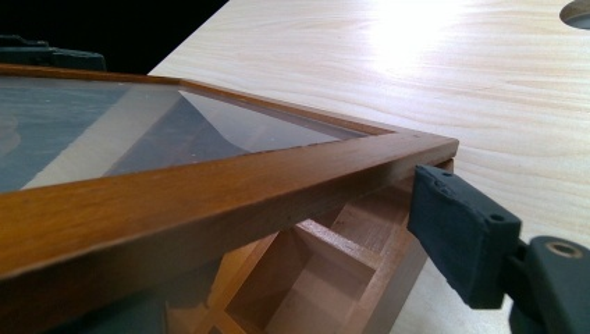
point (308, 187) range from camera: 8.2 centimeters.
point (537, 75) distance to camera: 22.8 centimeters.
point (447, 198) camera range: 9.1 centimeters.
point (564, 120) distance from lens: 20.0 centimeters.
estimated depth of point (509, 145): 20.4 centimeters.
point (464, 137) observed depth: 22.1 centimeters.
